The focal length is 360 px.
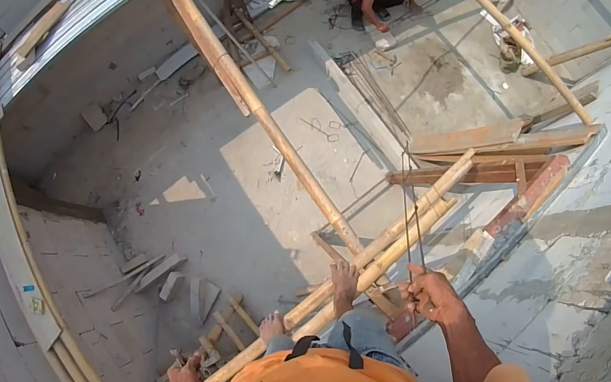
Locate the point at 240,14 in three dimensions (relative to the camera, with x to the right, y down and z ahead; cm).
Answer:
(-74.4, -181.0, 335.4)

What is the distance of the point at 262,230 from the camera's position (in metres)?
3.058

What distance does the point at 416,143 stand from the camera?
322.1 cm

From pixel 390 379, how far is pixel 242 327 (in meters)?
2.794

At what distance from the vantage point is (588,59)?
9.492ft

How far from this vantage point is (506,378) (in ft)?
1.073

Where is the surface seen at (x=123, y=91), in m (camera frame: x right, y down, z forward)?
(-2.012, -1.031, 3.385)

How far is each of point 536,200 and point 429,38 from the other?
2.906 metres

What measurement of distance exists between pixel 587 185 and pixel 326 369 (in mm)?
1073

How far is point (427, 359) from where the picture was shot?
34.12 inches

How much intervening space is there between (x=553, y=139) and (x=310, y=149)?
2.277m

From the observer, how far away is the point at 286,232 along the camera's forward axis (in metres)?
3.077

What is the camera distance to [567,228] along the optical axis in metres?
0.843

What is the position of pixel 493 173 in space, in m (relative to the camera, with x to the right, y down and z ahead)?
(0.866, -0.078, 1.483)

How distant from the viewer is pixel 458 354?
1.495 feet

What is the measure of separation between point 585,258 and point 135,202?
137.57 inches

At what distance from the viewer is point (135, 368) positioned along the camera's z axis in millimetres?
2099
